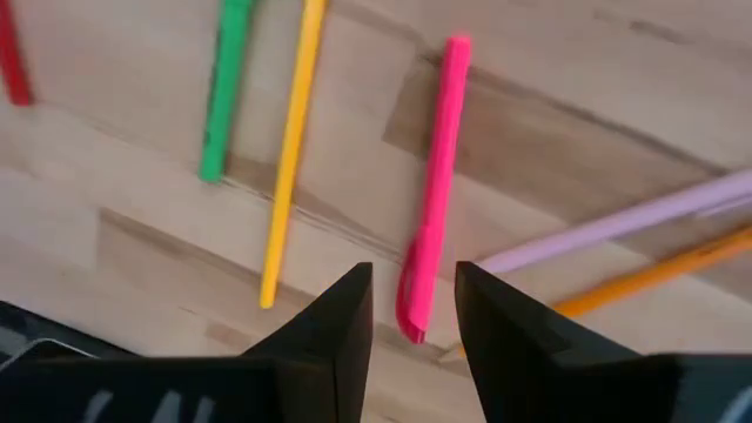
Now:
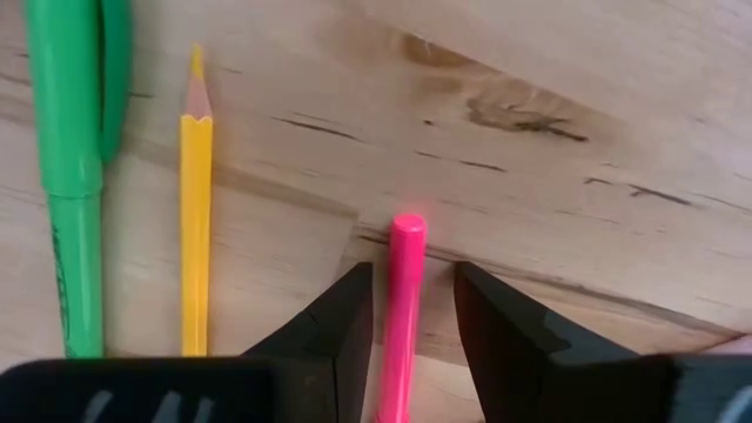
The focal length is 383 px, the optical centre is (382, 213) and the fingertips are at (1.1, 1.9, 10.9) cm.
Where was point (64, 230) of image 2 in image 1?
[227, 33]
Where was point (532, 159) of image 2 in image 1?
out of view
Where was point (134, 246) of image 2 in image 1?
[263, 60]
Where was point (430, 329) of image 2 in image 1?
[467, 147]
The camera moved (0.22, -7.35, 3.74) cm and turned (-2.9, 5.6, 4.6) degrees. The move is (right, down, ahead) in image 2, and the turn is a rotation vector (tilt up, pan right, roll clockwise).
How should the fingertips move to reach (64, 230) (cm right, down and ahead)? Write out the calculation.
In image 1: (227, 33)
Lens distortion: small
With the camera's turn undone = (227, 33) rotated by (2.9, -5.6, -4.6) degrees = (161, 15)
Parallax in y = 15 - 230 = -215 px
Pixels from centre = 15 - 213 = -198 px
Depth = (focal length · move down - pixels from centre · move ahead) / parallax = (383 · (-7.35) - (-198) · 3.74) / (-215) = (-2815.05 - (-740.52)) / (-215) = -2074.53 / (-215) = 9.6 cm
Right of the camera ≈ -8.1 cm
Down from the camera ≈ 0.4 cm
Offset = (right, down, depth) - fingertips = (-8.1, 0.4, 9.6) - (1.1, 1.9, 10.9) = (-9.2, -1.5, -1.3) cm
Would the fingertips close on that exact spot? no
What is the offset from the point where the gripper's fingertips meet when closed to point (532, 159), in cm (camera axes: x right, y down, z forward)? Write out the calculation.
In image 1: out of view, so can't triangulate
Estimated depth ≈ 9.6 cm
Right of the camera = (x - centre x) · depth / focal length = (532 - 382) · 9.6 / 383 = 3.8 cm
Down from the camera = (y - centre y) · depth / focal length = (159 - 213) · 9.6 / 383 = -1.4 cm
Offset = (right, down, depth) - fingertips = (3.8, -1.4, 9.6) - (1.1, 1.9, 10.9) = (2.7, -3.3, -1.3) cm
Would the fingertips close on that exact spot? no
